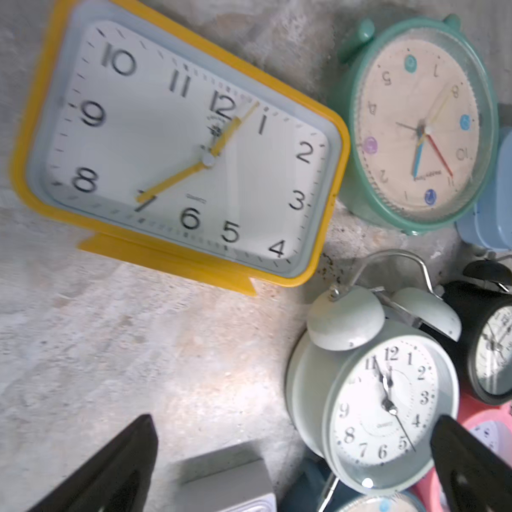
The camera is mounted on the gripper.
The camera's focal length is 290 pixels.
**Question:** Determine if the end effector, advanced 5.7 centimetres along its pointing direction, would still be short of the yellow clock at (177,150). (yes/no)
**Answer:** yes

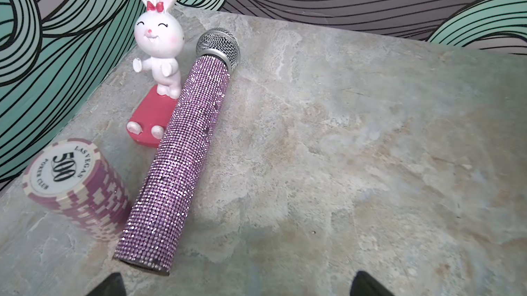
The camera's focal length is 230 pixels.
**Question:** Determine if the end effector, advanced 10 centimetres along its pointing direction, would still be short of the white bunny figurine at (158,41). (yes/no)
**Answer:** yes

